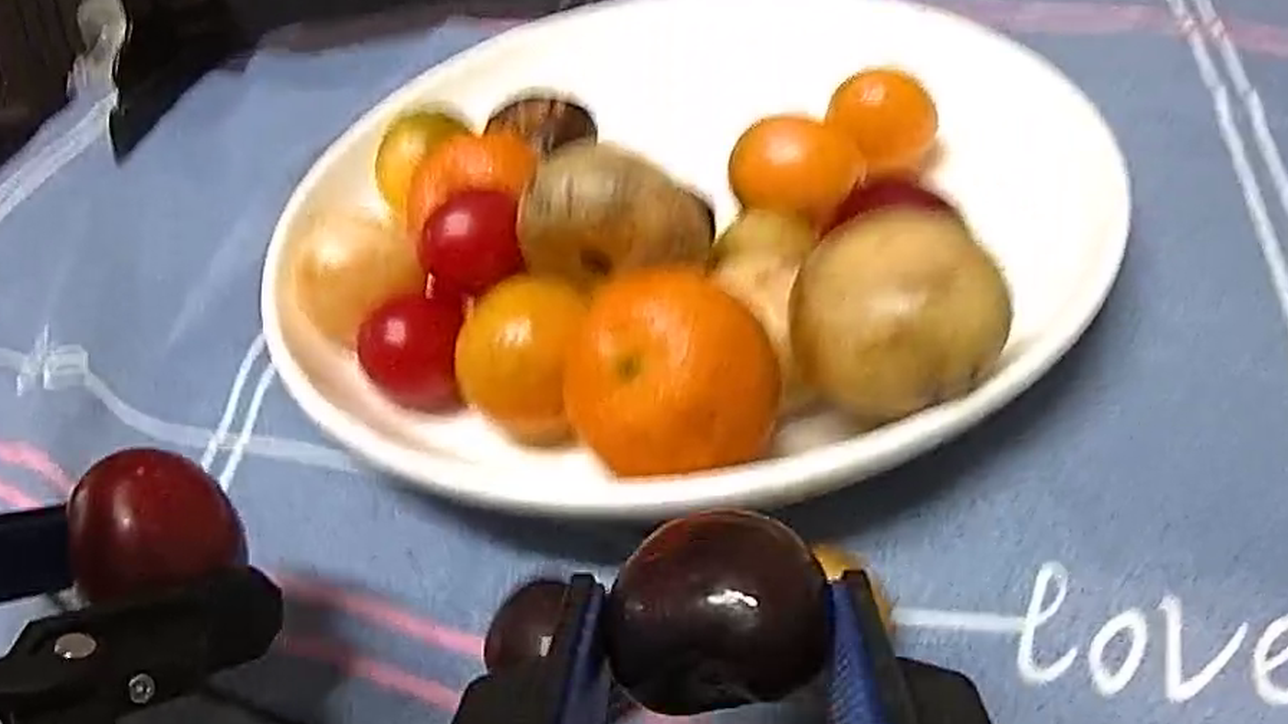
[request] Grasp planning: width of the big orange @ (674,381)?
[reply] 0.042 m.
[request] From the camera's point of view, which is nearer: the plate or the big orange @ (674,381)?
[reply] The big orange.
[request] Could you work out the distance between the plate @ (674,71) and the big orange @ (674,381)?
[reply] 0.205 m.
